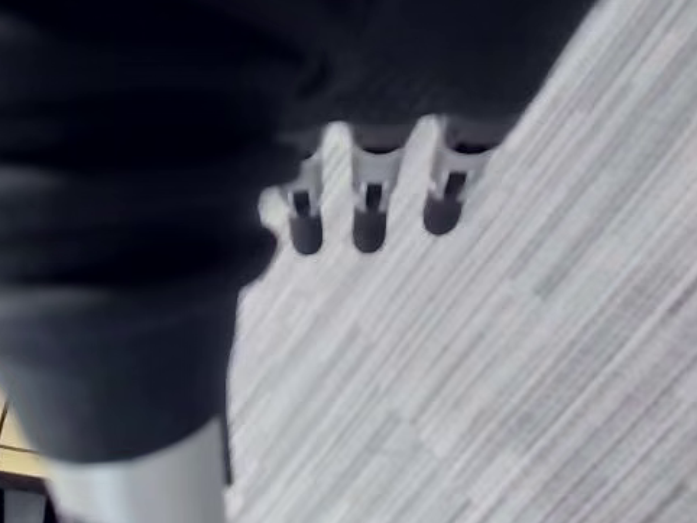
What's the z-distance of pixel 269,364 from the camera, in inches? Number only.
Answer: 42.2
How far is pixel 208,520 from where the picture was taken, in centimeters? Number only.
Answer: 7.6
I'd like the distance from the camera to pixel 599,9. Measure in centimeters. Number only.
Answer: 76.4
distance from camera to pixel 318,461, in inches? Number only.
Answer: 31.0
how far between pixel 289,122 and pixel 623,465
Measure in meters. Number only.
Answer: 0.546
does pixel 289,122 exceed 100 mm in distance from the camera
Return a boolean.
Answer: false
